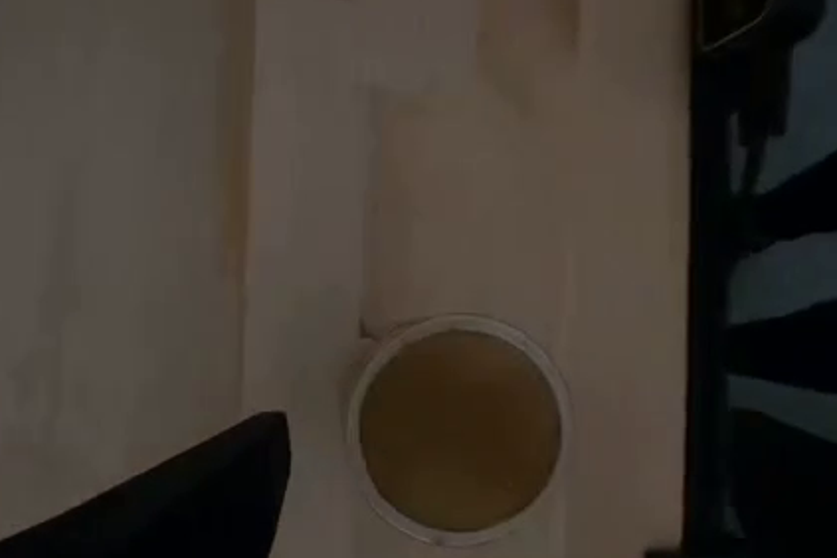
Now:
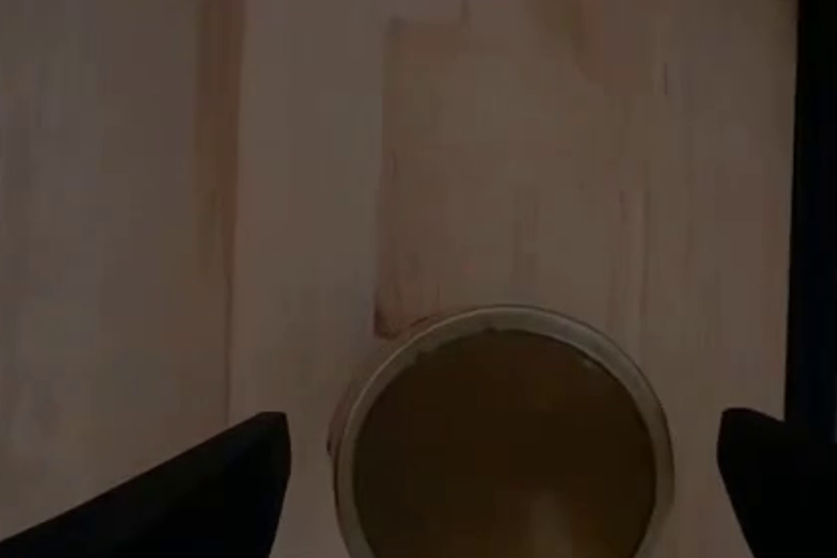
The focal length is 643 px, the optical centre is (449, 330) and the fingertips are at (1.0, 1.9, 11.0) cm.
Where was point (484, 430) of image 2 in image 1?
[448, 398]
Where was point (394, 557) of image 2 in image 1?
[386, 482]
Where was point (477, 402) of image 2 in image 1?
[445, 379]
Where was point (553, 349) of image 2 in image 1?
[493, 342]
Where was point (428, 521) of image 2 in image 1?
[408, 458]
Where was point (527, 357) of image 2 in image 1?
[476, 348]
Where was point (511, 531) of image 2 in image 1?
[463, 467]
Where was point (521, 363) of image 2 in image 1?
[474, 353]
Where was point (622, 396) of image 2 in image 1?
[538, 376]
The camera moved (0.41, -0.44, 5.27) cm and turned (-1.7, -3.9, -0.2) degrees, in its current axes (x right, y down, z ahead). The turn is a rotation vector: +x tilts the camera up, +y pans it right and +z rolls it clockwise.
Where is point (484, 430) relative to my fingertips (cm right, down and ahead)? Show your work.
In image 1: (448, 398)
Lens distortion: small
Corrected for the turn = (448, 398) rotated by (1.7, 3.9, 0.2) degrees = (492, 379)
Disparity in y = 379 - 430 = -51 px
Pixels from centre = 379 - 330 = 49 px
Depth = (focal length × move down - pixels from centre × move ahead) / disparity = (643 × (-0.44) - 49 × 5.27) / (-51) = (-282.92 - 258.23) / (-51) = -541.15 / (-51) = 10.6 cm
Right of the camera = (x - centre x) × depth / focal length = (484 - 449) × 10.6 / 643 = 0.6 cm
Down from the camera = (y - centre y) × depth / focal length = (430 - 330) × 10.6 / 643 = 1.6 cm
Offset = (right, down, depth) - fingertips = (0.6, 1.6, 10.6) - (1.0, 1.9, 11.0) = (-0.4, -0.3, -0.4) cm
Between the fingers? yes
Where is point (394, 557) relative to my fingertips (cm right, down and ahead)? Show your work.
In image 1: (386, 482)
Lens distortion: small
Corrected for the turn = (386, 482) rotated by (1.7, 3.9, 0.2) degrees = (430, 461)
Disparity in y = 461 - 557 = -96 px
Pixels from centre = 461 - 330 = 131 px
Depth = (focal length × move down - pixels from centre × move ahead) / disparity = (643 × (-0.44) - 131 × 5.27) / (-96) = (-282.92 - 690.37) / (-96) = -973.29 / (-96) = 10.1 cm
Right of the camera = (x - centre x) × depth / focal length = (394 - 449) × 10.1 / 643 = -0.9 cm
Down from the camera = (y - centre y) × depth / focal length = (557 - 330) × 10.1 / 643 = 3.6 cm
Offset = (right, down, depth) - fingertips = (-0.9, 3.6, 10.1) - (1.0, 1.9, 11.0) = (-1.9, 1.7, -0.9) cm
Between the fingers? maybe
